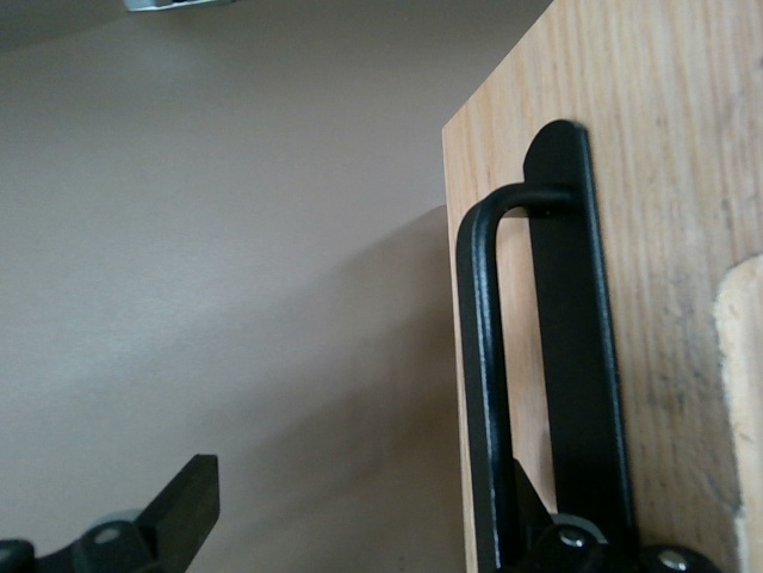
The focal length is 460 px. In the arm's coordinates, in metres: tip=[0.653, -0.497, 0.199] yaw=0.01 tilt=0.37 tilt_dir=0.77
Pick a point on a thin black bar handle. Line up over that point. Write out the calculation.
Thin black bar handle: at (494, 486)
Going straight down, the gripper lands at: (296, 383)
Error right in the picture ~ 0.022 m
Error up in the picture ~ 0.000 m
Picture right, in the arm's axes = (cos(yaw), sin(yaw)) = (cos(0.01), sin(0.01)) = (1.000, 0.010)
Picture up, in the arm's axes = (-sin(yaw), cos(yaw)) = (-0.010, 1.000)
Move = error right * picture right + error up * picture up = 0.022 * (1.000, 0.010) + 0.000 * (-0.010, 1.000) = (0.022, 0.000) m
Goal = tip + move = (0.653, -0.497) + (0.022, 0.000) = (0.675, -0.497) m
Distance to move = sqrt(0.022**2 + 0.000**2) = 0.022 m
Lined up to begin with (within 0.02 m)? 0.022 >= 0.02, so no
